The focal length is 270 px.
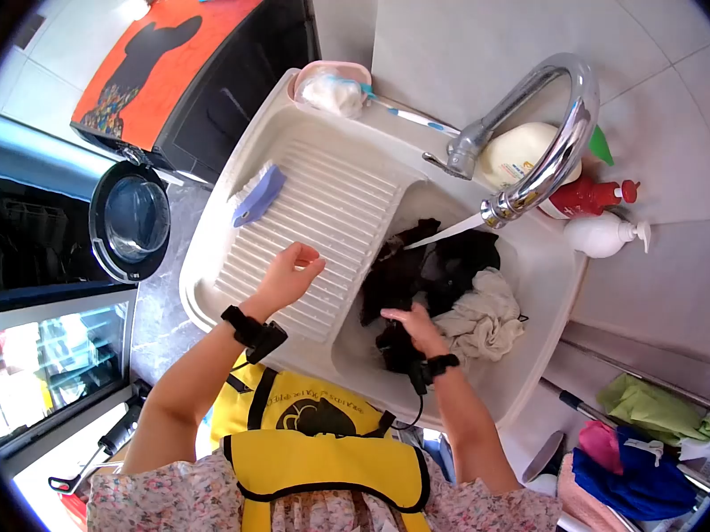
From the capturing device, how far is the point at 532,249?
57.6 centimetres

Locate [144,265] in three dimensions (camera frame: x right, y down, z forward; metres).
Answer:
(-0.791, 0.002, 0.799)

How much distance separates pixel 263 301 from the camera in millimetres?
345

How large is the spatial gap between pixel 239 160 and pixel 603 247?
0.714 meters

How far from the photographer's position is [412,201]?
65.1 cm

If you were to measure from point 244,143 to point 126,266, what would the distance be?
2.267ft

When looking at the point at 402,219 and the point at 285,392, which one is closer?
the point at 285,392

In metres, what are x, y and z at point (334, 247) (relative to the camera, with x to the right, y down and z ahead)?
(-0.038, -0.036, 0.522)

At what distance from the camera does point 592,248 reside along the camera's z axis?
0.378 meters

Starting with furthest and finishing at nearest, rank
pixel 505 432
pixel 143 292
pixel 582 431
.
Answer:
pixel 143 292, pixel 505 432, pixel 582 431

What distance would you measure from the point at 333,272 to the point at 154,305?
129.4 centimetres

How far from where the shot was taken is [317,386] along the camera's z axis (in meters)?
0.401

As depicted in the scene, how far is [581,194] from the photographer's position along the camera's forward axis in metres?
0.317

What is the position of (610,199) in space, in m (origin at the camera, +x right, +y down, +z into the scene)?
(0.387, -0.101, 0.267)

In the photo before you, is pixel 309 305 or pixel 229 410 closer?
pixel 229 410

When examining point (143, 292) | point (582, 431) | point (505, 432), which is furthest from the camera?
point (143, 292)

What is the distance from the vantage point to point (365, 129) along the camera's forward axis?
51.7cm

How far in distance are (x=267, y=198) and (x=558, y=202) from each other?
21.43 inches

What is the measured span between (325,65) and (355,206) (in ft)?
0.961

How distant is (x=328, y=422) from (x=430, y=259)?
44.3cm

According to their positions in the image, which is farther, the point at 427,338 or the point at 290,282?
the point at 427,338

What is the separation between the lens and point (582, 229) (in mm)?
390

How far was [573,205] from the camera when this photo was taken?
34.8 centimetres
